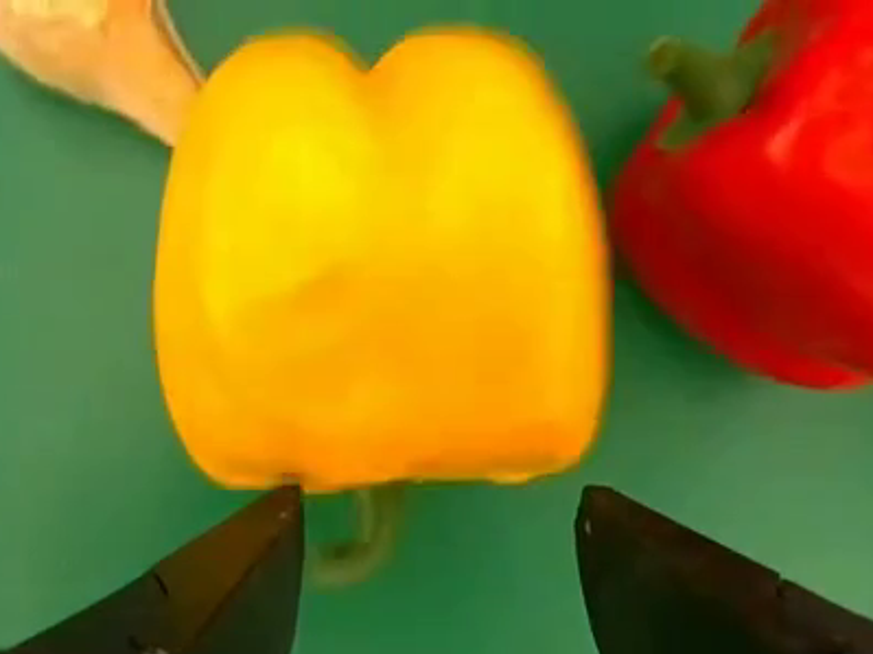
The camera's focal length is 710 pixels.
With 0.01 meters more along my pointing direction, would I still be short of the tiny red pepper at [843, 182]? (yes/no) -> yes
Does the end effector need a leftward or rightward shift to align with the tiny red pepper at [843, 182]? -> My answer: right.
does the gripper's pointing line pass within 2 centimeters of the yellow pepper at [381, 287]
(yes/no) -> no
